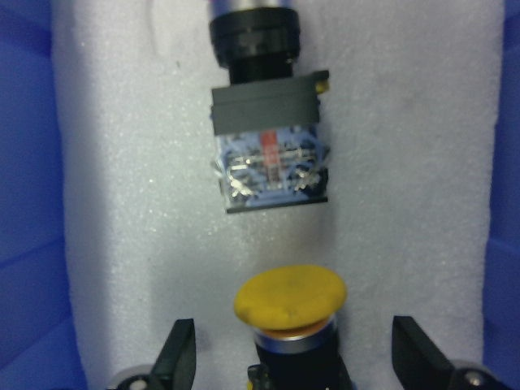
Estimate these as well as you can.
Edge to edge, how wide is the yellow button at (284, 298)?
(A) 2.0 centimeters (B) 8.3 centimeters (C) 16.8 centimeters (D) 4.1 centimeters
(D) 4.1 centimeters
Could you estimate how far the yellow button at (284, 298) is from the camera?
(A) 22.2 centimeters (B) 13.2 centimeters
(B) 13.2 centimeters
